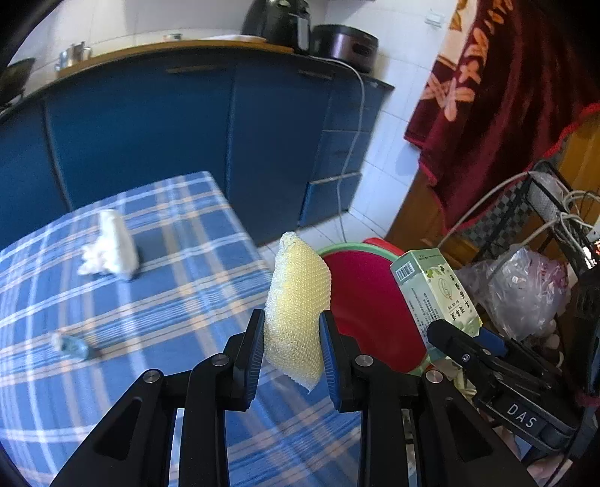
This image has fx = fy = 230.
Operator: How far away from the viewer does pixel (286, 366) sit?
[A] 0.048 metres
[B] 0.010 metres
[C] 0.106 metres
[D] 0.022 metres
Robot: C
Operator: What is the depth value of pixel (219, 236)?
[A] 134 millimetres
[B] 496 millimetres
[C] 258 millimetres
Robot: C
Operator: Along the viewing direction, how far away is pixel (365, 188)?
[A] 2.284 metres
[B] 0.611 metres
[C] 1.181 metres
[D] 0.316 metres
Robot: C
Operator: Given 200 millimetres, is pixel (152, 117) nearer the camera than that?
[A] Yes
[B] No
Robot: B
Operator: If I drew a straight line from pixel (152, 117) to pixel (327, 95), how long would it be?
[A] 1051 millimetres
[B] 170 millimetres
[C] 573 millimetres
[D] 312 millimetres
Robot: C
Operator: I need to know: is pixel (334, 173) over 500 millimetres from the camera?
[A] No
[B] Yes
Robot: B
